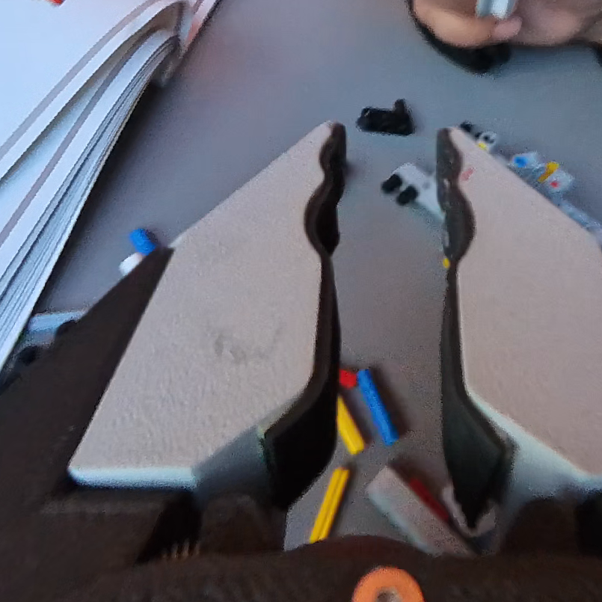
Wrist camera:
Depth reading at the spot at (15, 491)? 7.2 cm
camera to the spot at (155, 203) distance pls 21.3 cm
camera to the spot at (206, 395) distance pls 7.8 cm
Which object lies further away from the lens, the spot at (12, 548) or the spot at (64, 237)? the spot at (64, 237)
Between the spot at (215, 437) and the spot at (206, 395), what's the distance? 0.6 cm
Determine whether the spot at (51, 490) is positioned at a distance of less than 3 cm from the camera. no
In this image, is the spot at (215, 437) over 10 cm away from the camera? no
